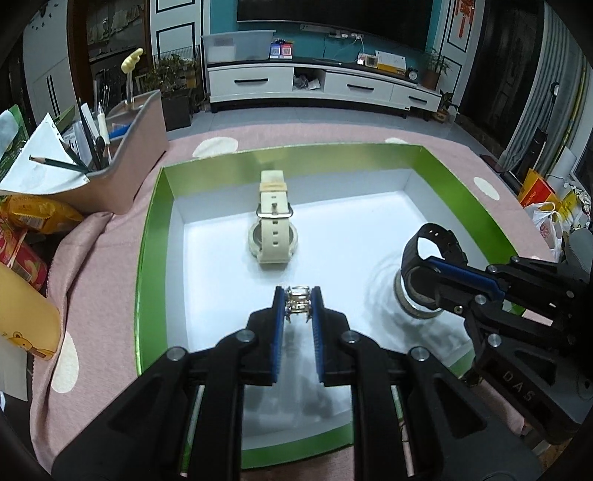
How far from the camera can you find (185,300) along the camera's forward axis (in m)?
0.164

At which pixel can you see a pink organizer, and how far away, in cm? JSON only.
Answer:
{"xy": [137, 148], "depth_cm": 22.6}

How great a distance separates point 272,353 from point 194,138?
14.37 inches

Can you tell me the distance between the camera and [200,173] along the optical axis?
17.6 centimetres

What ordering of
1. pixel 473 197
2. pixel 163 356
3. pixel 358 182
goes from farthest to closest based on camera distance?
pixel 358 182 → pixel 473 197 → pixel 163 356

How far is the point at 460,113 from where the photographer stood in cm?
193.8

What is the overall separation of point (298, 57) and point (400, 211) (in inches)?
69.92

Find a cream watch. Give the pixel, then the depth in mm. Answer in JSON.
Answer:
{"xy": [273, 226], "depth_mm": 153}

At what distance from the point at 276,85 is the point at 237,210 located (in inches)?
61.16

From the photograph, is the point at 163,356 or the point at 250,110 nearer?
the point at 163,356

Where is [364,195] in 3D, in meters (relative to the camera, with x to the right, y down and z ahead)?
(0.081, -0.046, 0.259)

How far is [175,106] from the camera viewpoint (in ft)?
3.825

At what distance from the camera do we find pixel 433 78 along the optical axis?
4.987ft

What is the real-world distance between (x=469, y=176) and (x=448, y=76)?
2391mm

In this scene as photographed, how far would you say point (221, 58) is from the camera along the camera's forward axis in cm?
113.8

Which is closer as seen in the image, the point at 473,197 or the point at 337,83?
the point at 473,197

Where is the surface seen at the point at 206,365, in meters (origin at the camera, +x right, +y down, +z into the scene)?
(-0.032, 0.047, 0.067)

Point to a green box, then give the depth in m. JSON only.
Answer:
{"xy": [148, 237], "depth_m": 0.119}

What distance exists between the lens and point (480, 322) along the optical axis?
0.076 meters

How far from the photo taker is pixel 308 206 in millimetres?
241
